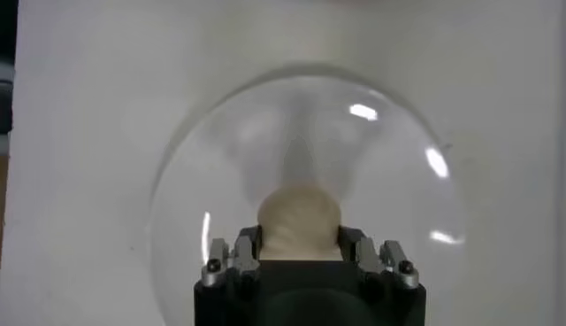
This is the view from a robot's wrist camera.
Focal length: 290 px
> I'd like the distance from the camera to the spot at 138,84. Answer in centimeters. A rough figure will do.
Maybe 29 cm.
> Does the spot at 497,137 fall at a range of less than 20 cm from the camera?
no
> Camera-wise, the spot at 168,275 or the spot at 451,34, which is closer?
Closer: the spot at 168,275
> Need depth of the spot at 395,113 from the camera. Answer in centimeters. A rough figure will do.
32 cm from the camera.
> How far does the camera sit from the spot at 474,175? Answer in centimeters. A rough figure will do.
35 cm or so.
